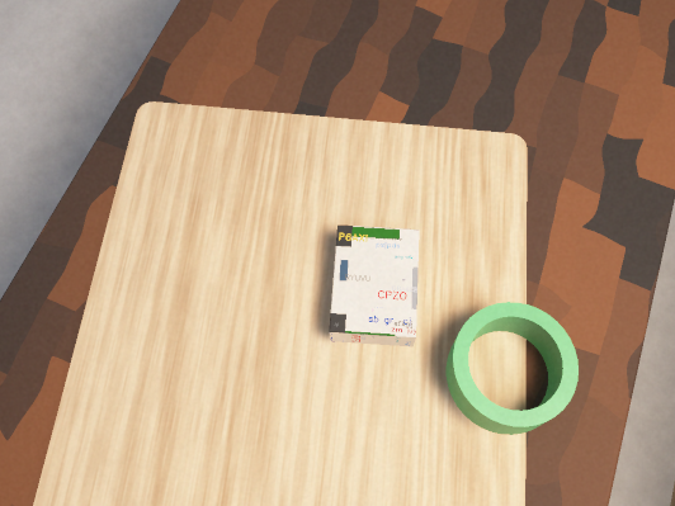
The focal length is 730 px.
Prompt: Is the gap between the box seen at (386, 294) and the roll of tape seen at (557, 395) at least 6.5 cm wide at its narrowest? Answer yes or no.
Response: No.

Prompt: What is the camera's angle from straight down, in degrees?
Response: 21

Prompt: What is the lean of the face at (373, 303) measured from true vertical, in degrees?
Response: 90

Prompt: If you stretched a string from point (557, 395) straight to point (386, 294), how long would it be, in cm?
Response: 16.0

